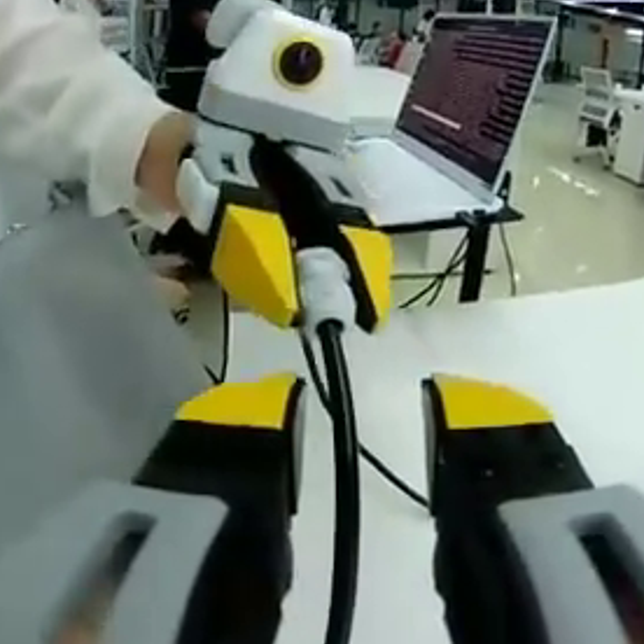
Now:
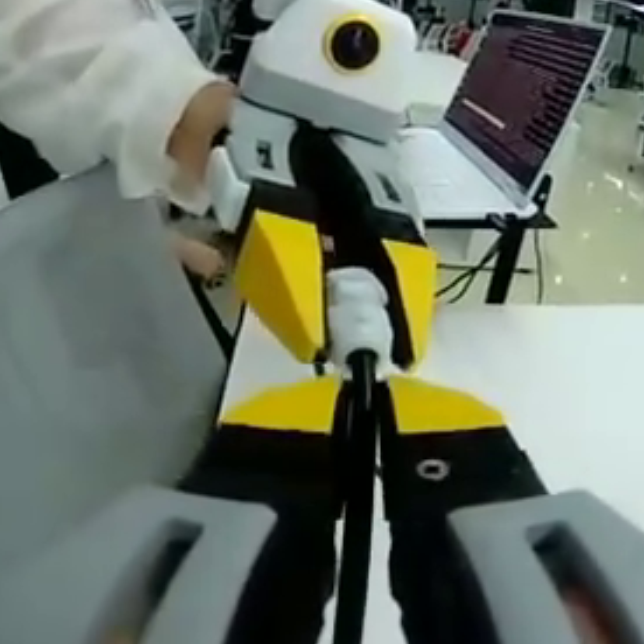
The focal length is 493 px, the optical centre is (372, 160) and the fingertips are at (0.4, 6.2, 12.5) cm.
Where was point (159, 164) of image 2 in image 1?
[127, 186]
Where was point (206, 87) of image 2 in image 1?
[165, 115]
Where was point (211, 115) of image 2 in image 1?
[173, 138]
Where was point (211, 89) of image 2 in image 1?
[169, 118]
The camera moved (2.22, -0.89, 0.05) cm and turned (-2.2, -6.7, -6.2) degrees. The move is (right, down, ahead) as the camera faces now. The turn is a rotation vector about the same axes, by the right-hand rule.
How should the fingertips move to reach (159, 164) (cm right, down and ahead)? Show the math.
Same point in image 1: (127, 186)
Lens distortion: too large to triangulate
Depth by eye ≈ 29.5 cm
Right of the camera ≈ -13.6 cm
Down from the camera ≈ 0.2 cm
From the fingertips = (right, down, depth) − fingertips = (-13.6, 0.2, 29.5) − (0.4, 6.2, 12.5) = (-14.0, -6.0, 17.0) cm
Between the fingers? no
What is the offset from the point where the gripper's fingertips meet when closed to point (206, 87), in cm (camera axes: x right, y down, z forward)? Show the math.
Same point in image 1: (165, 115)
Lens distortion: too large to triangulate
Depth by eye ≈ 29.2 cm
Right of the camera ≈ -10.3 cm
Down from the camera ≈ -4.6 cm
From the fingertips = (right, down, depth) − fingertips = (-10.3, -4.6, 29.2) − (0.4, 6.2, 12.5) = (-10.7, -10.8, 16.7) cm
Between the fingers? no
